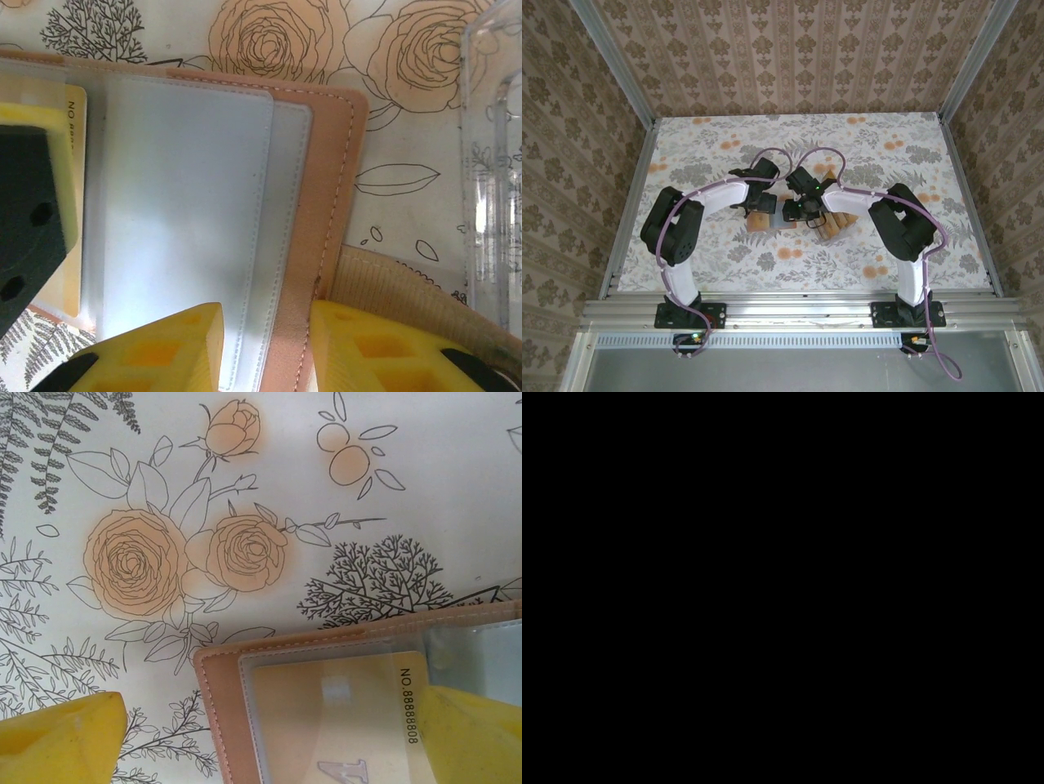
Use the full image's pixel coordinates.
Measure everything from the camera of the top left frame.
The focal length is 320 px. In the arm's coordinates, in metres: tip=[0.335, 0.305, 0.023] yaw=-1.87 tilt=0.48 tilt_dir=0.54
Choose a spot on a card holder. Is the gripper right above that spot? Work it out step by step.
Card holder: pixel (334, 187)
Where the gripper would land: (273, 309)
Offset right in the image ≈ 0.019 m
Offset up in the image ≈ 0.038 m
Image right, in the arm's axes = (cos(yaw), sin(yaw)) = (cos(-1.87), sin(-1.87)) = (-0.295, -0.956)
Image up, in the arm's axes = (-sin(yaw), cos(yaw)) = (0.956, -0.295)
Move = offset right × image right + offset up × image up = 0.019 × (-0.295, -0.956) + 0.038 × (0.956, -0.295) = (0.031, -0.029) m
New position = tip + move = (0.335, 0.305) + (0.031, -0.029) = (0.366, 0.276) m
Distance to move = √(0.031² + (-0.029)²) = 0.042 m
Lined up (within 0.02 m)? 0.042 ≥ 0.02, so no
